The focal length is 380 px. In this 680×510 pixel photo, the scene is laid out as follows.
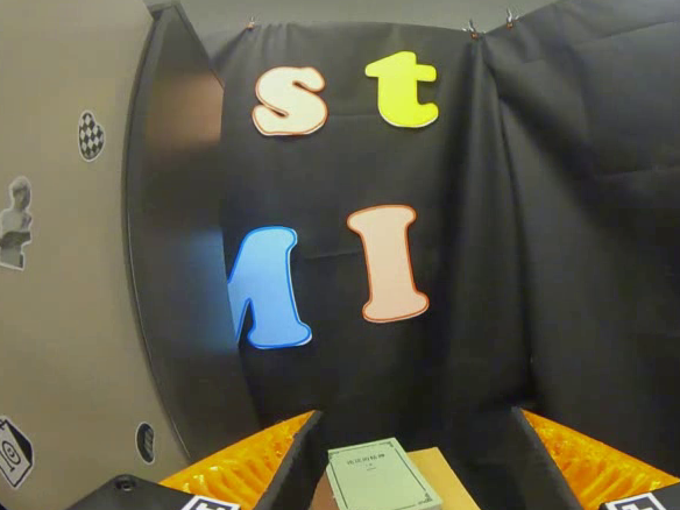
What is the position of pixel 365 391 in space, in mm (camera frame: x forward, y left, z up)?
(791, -46, -349)

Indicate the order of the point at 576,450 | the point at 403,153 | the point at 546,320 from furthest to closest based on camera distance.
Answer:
1. the point at 403,153
2. the point at 546,320
3. the point at 576,450

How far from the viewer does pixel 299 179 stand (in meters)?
0.792

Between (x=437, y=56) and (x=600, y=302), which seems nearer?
(x=600, y=302)

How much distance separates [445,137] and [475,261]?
35.3cm

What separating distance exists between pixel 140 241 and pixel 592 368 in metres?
0.772

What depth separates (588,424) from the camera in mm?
564

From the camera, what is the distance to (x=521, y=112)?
0.758 meters

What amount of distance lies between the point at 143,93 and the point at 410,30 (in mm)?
875

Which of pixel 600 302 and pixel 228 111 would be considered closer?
pixel 600 302

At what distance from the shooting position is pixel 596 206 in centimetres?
58.6

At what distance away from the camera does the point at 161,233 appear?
356mm

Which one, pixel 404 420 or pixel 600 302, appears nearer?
pixel 600 302

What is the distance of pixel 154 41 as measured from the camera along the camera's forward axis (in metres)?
0.290

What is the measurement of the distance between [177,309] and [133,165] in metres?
0.181

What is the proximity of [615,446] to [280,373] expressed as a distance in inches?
28.84

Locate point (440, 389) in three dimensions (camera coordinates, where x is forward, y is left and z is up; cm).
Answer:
(80.4, -22.7, -36.2)

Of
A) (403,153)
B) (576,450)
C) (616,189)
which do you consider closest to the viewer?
(576,450)

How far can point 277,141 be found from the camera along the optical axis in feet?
2.580

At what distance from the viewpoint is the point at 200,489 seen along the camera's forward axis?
0.084 metres

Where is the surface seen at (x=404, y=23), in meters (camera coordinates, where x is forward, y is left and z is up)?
(0.869, -0.144, 0.755)

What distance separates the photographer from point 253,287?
2.496ft

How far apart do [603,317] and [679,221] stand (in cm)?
25.6
